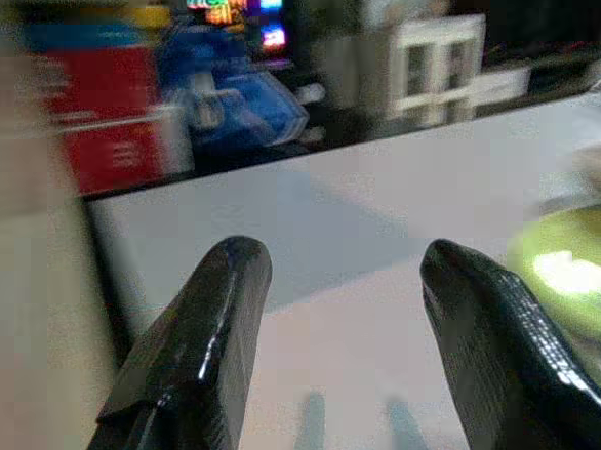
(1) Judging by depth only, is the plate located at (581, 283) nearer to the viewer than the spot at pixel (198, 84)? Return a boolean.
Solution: true
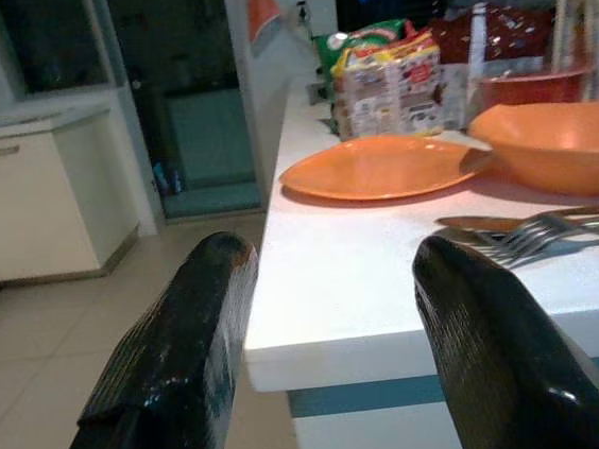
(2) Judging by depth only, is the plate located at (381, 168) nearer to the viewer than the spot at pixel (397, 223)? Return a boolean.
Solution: false
